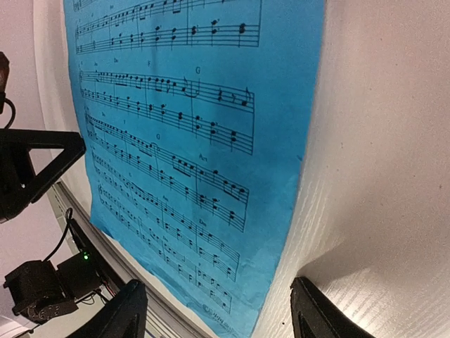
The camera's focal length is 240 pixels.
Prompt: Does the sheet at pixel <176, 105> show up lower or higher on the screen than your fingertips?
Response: Higher

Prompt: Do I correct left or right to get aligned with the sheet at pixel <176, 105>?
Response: Left

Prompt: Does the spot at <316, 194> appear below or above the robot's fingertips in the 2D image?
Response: Above

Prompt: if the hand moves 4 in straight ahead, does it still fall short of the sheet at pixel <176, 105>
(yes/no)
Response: No

